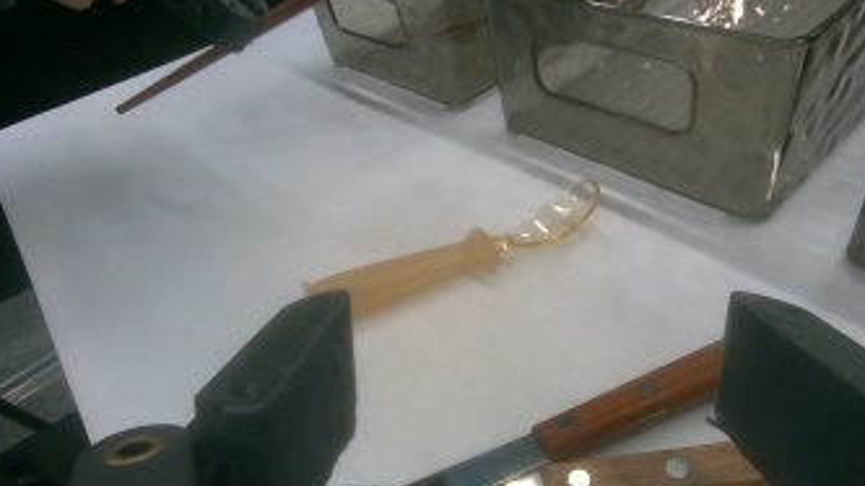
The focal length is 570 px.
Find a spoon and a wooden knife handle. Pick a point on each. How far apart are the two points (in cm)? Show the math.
Spoon: at (388, 279), depth ≈ 23.2 cm
Wooden knife handle: at (674, 388), depth ≈ 17.0 cm
Difference in the image plane ≈ 10.2 cm
Depth difference = 23.2 - 17.0 = 6.2 cm
Distance = sqrt(difference in the image plane^2 + depth difference^2) = sqrt(10.2^2 + 6.2^2) = 11.9 cm
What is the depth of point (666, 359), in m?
0.194
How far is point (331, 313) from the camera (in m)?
0.088
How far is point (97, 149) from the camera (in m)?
0.384
